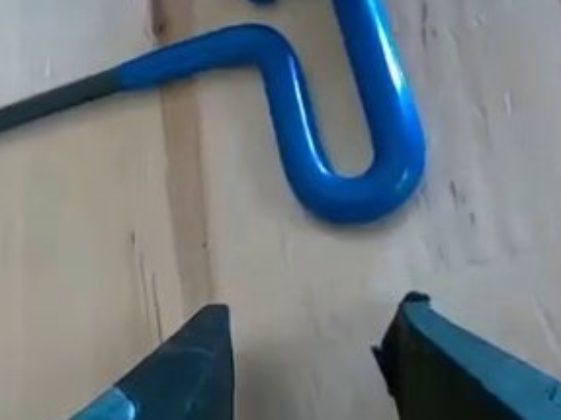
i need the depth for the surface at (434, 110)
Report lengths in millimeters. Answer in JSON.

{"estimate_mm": 127}

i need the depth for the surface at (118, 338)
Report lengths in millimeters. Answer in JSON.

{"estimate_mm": 123}

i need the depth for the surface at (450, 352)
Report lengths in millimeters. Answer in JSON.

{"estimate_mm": 84}

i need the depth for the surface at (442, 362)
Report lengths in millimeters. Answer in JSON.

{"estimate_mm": 83}

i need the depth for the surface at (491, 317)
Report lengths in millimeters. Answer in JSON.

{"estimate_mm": 108}

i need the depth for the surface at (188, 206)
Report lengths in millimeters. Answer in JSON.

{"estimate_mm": 132}

